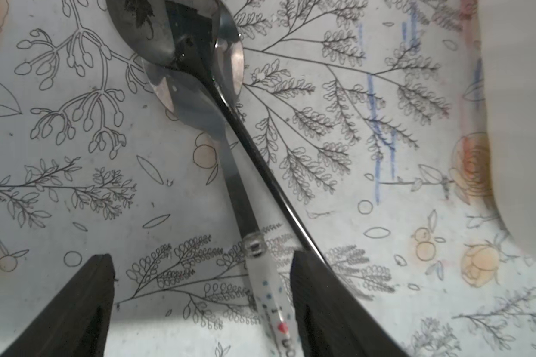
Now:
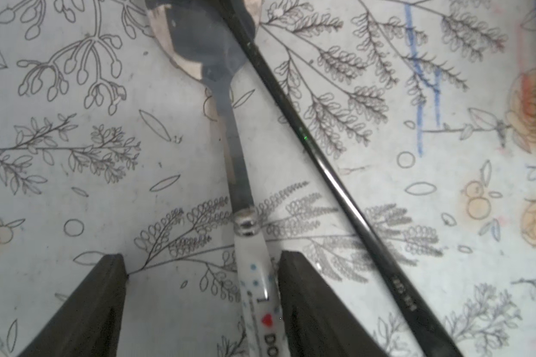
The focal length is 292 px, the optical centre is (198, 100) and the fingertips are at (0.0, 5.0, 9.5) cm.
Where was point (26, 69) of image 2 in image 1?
[39, 115]
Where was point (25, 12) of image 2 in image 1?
[41, 66]
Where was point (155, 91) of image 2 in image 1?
[151, 140]
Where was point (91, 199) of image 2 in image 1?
[89, 234]
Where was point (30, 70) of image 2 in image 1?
[42, 117]
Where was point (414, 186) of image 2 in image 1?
[372, 230]
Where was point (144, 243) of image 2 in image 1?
[135, 274]
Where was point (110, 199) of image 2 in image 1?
[107, 234]
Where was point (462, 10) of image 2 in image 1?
[415, 81]
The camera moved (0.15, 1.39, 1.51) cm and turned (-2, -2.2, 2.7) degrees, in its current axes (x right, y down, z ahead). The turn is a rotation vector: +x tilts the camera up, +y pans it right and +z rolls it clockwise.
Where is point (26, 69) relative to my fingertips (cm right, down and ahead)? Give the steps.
Same point in image 1: (39, 115)
Lens distortion: small
Without the rotation = (39, 115) rotated by (2, 2.2, -2.7) degrees = (54, 112)
Disparity in y = 112 − 69 = 43 px
Pixels from centre = 112 − 100 = 12 px
Depth = (focal length × move down − pixels from centre × move ahead) / disparity = (292 × 1.39 − 12 × 1.51) / 43 = (405.88 − 18.12) / 43 = 387.76 / 43 = 9.0 cm
Right of the camera = (x − centre x) × depth / focal length = (26 − 198) × 9.0 / 292 = -5.3 cm
Down from the camera = (y − centre y) × depth / focal length = (69 − 100) × 9.0 / 292 = -1.0 cm
Offset = (right, down, depth) − fingertips = (-5.3, -1.0, 9.0) − (0.0, 5.0, 9.5) = (-5.3, -6.0, -0.5) cm
Is that point where the fingertips would close? no
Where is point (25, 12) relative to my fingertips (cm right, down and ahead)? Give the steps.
Same point in image 1: (41, 66)
Lens distortion: small
Without the rotation = (41, 66) rotated by (2, 2.2, -2.7) degrees = (53, 63)
Disparity in y = 63 − 12 = 51 px
Pixels from centre = 63 − 100 = -37 px
Depth = (focal length × move down − pixels from centre × move ahead) / disparity = (292 × 1.39 − (-37) × 1.51) / 51 = (405.88 − (-55.87)) / 51 = 461.75 / 51 = 9.1 cm
Right of the camera = (x − centre x) × depth / focal length = (25 − 198) × 9.1 / 292 = -5.4 cm
Down from the camera = (y − centre y) × depth / focal length = (12 − 100) × 9.1 / 292 = -2.7 cm
Offset = (right, down, depth) − fingertips = (-5.4, -2.7, 9.1) − (0.0, 5.0, 9.5) = (-5.4, -7.7, -0.4) cm
Is that point where the fingertips would close? no
